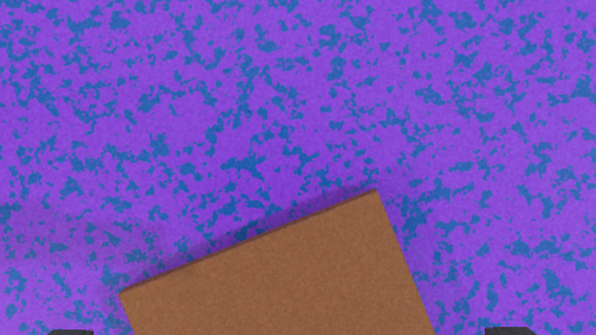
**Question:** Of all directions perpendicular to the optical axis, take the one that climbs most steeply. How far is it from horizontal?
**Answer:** 5 deg

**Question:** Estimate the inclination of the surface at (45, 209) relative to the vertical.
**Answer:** 90 deg

